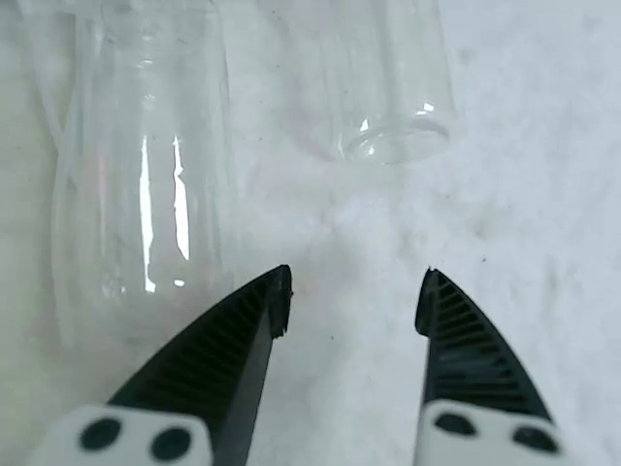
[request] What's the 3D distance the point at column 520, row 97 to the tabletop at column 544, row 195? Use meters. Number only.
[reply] 0.046
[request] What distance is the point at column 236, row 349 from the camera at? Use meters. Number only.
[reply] 0.098
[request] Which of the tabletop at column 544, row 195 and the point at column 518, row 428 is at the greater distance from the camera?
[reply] tabletop at column 544, row 195
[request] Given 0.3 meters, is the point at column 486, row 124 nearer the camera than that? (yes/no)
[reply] yes
